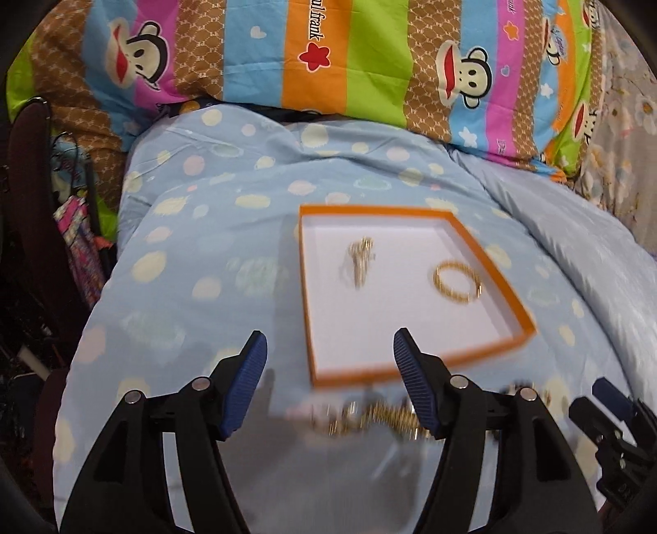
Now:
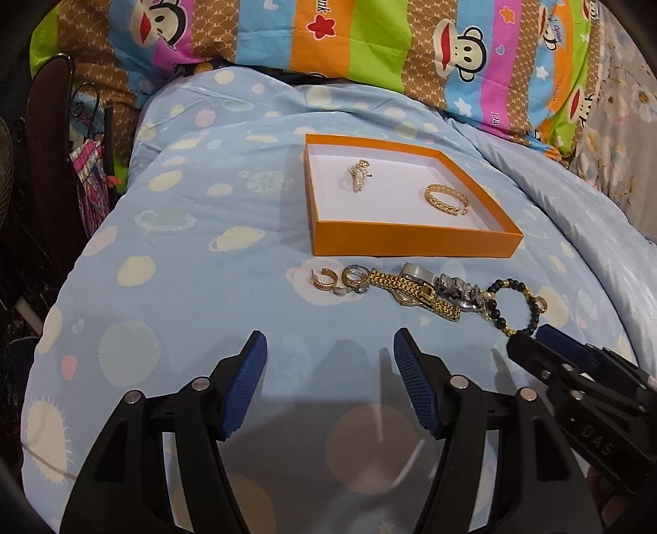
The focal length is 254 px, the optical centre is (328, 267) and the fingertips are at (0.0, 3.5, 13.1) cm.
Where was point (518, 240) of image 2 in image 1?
[530, 336]
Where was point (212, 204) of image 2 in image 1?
[199, 312]
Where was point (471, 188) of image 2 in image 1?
[483, 262]
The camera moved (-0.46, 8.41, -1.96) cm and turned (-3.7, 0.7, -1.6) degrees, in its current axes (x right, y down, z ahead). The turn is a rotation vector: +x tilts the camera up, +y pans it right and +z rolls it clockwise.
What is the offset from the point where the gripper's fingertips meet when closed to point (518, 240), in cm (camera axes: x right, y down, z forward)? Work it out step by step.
In image 1: (530, 336)
Lens distortion: too large to triangulate
Depth by eye ≈ 19.8 cm
Right of the camera ≈ 18.8 cm
Down from the camera ≈ -2.6 cm
From the fingertips = (right, down, depth) − fingertips = (18.8, -2.6, 19.8) − (0.0, 3.5, 13.1) = (18.8, -6.1, 6.7) cm
Between the fingers? no
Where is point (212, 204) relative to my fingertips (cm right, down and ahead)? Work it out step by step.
In image 1: (199, 312)
Lens distortion: too large to triangulate
Depth by eye ≈ 22.4 cm
Right of the camera ≈ -11.3 cm
Down from the camera ≈ -6.1 cm
From the fingertips = (right, down, depth) − fingertips = (-11.3, -6.1, 22.4) − (0.0, 3.5, 13.1) = (-11.3, -9.6, 9.3) cm
Between the fingers? no
